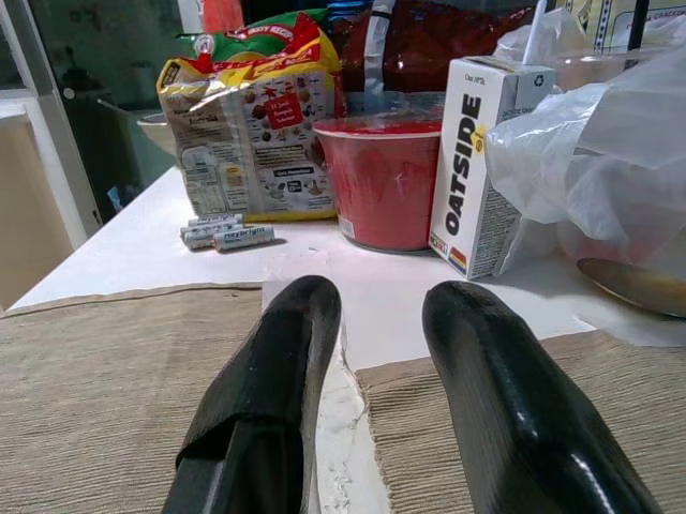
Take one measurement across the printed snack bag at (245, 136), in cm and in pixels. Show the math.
Actual span ≈ 15.3 cm
Endpoints: (177, 156), (343, 108)
Span in pixels = sqrt((343 - 177)^2 + (156 - 108)^2) = 173 px
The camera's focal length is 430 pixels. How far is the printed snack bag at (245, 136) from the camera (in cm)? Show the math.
Distance from the camera = focal length * actual span / span in pixels = 430 * 15.3 / 173 = 38.0 cm
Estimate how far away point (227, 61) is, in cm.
43.1
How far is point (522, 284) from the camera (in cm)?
26.3
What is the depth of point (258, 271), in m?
0.306
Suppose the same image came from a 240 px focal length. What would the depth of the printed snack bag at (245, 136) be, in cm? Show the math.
Distance from the camera = focal length * actual span / span in pixels = 240 * 15.3 / 173 = 21.2 cm
